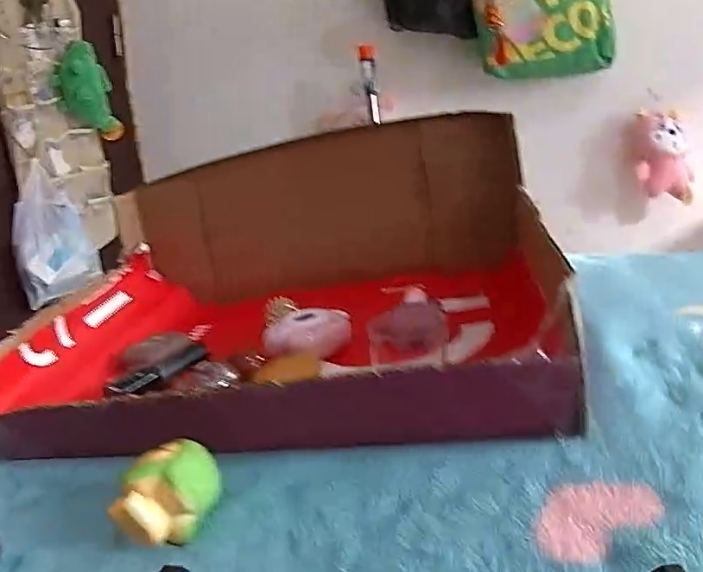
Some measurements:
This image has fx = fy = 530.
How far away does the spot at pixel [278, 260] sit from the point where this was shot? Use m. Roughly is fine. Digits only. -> 0.48
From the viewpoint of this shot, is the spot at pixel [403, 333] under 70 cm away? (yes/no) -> yes
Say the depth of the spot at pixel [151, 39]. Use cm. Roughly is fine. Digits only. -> 136
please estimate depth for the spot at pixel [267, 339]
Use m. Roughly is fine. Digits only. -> 0.32
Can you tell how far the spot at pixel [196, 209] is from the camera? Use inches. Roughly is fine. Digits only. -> 19
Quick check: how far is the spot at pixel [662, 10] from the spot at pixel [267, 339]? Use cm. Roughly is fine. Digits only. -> 137
